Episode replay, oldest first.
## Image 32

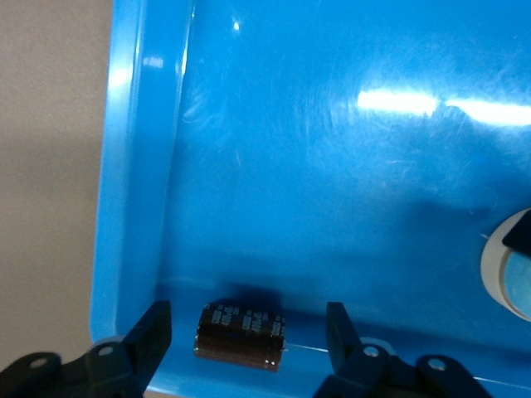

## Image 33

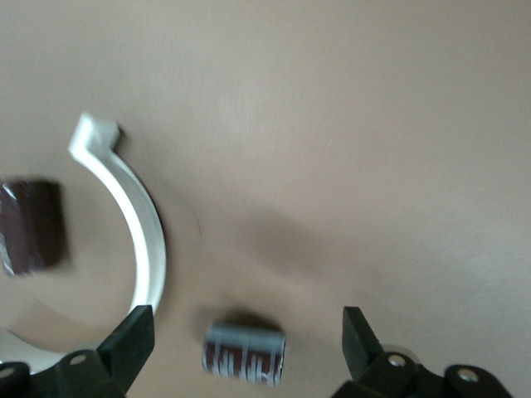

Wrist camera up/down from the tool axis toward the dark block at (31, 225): Up
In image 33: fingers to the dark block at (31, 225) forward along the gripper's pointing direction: 4 centimeters
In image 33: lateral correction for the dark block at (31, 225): Left
